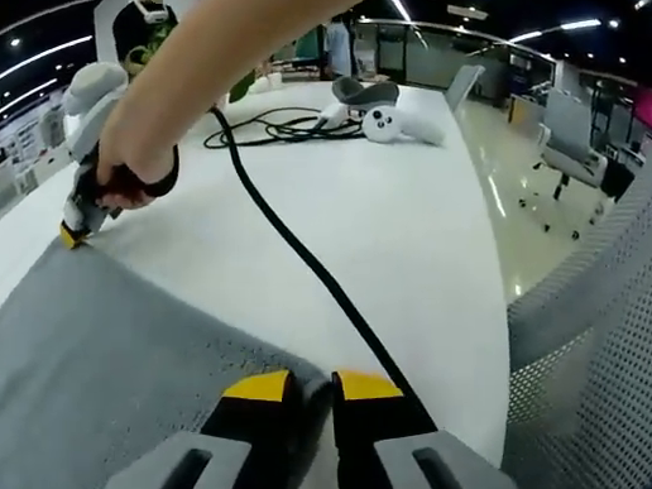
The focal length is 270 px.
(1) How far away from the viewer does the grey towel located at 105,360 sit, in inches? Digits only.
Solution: 4.6
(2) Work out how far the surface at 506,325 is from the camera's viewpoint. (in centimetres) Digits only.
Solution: 14.1
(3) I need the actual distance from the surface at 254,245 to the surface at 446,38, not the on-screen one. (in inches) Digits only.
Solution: 258.4
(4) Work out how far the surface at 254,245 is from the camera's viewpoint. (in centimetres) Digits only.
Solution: 20.7
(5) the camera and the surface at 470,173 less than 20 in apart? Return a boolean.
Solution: true
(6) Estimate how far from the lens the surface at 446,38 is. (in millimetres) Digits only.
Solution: 4119
